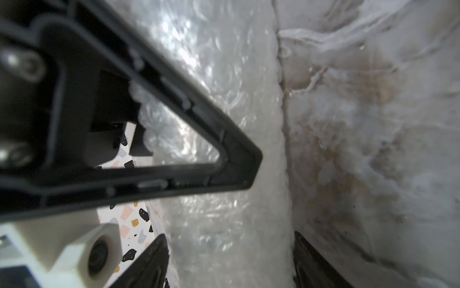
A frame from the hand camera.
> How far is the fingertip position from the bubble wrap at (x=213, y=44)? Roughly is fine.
~0.09 m
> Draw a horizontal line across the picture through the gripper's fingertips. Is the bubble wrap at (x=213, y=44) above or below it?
above
